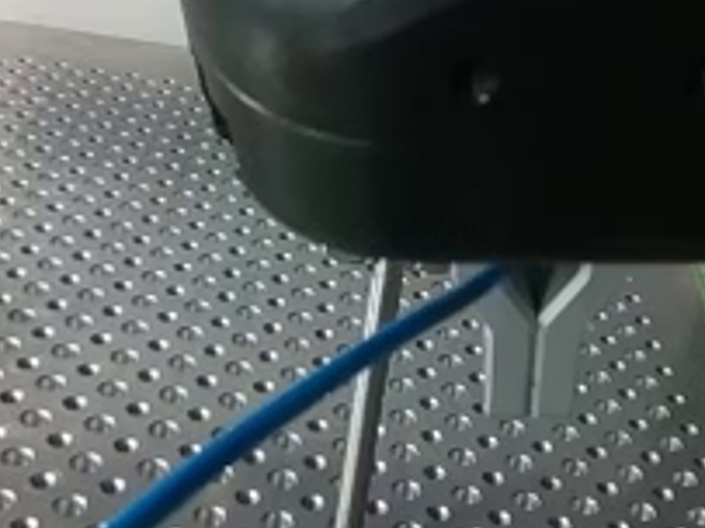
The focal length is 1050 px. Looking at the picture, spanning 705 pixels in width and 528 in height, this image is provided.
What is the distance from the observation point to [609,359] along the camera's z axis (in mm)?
424

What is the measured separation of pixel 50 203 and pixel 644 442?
278 mm

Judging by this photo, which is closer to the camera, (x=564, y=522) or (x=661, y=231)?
(x=661, y=231)

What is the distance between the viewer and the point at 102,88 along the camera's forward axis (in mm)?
617

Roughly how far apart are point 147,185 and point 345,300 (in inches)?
5.00

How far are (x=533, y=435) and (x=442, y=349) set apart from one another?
0.061m

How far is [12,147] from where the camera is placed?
0.532 meters

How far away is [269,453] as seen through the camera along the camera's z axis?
13.61 inches

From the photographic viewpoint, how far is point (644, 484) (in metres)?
0.354

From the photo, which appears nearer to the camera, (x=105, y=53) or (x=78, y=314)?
(x=78, y=314)

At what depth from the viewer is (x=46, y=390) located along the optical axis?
36.3 cm

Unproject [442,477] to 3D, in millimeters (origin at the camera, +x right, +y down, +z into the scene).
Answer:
(30, 71, 345)

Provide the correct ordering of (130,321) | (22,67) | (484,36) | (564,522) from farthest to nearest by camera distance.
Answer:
(22,67)
(130,321)
(564,522)
(484,36)

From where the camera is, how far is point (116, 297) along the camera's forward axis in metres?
0.421

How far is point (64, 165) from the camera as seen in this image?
52.0cm

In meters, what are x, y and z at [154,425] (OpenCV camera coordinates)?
(-0.065, 0.054, 0.355)

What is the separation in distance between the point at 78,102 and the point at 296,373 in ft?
0.890

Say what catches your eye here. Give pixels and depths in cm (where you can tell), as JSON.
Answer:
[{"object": "blue cable", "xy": [192, 477]}, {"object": "thin post", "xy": [359, 425], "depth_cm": 27.3}]
